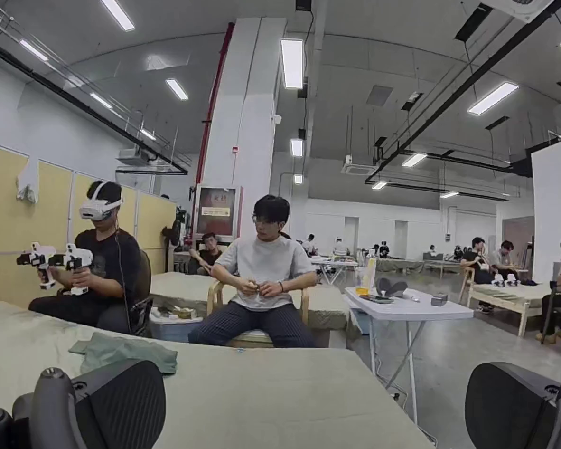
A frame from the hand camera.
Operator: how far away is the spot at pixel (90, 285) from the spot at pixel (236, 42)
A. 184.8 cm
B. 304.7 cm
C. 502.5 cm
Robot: C. 502.5 cm
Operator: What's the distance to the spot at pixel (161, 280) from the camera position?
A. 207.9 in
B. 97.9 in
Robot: B. 97.9 in
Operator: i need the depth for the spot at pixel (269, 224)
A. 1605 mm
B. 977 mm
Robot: A. 1605 mm
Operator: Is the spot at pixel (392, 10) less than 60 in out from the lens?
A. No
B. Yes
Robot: A. No
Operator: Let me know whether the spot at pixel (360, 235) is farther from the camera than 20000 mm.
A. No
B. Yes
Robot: A. No
